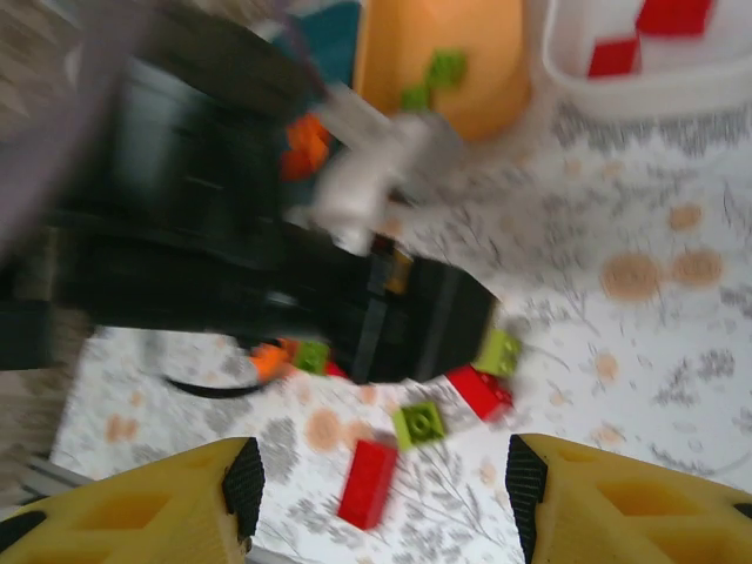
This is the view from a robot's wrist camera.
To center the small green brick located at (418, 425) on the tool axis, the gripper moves 32mm to the right and 185mm down.
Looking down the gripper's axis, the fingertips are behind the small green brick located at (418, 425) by 211mm.
